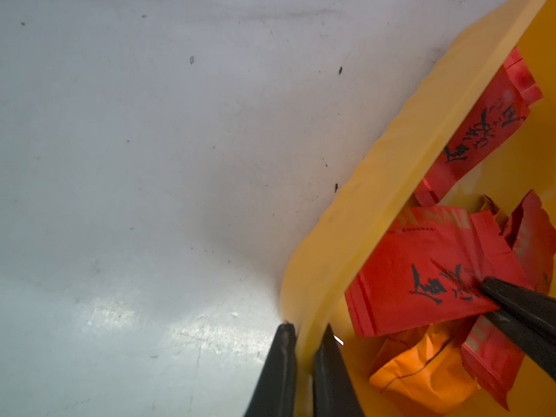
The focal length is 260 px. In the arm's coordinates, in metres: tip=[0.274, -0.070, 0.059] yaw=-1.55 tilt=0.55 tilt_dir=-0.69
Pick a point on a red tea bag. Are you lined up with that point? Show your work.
Red tea bag: pixel (498, 114)
Spot straight below the gripper: (258, 282)
Offset right in the picture ≈ 0.098 m
Offset up in the picture ≈ 0.076 m
Picture right, in the arm's axes = (cos(yaw), sin(yaw)) = (cos(-1.55), sin(-1.55)) = (0.021, -1.000)
Picture up, in the arm's axes = (-sin(yaw), cos(yaw)) = (1.000, 0.021)
Move = offset right * picture right + offset up * picture up = 0.098 * (0.021, -1.000) + 0.076 * (1.000, 0.021) = (0.078, -0.096) m
New position = tip + move = (0.274, -0.070) + (0.078, -0.096) = (0.352, -0.166) m
Distance to move = sqrt(0.078^2 + (-0.096)^2) = 0.124 m
Lined up (within 0.02 m)? 0.124 >= 0.02, so no
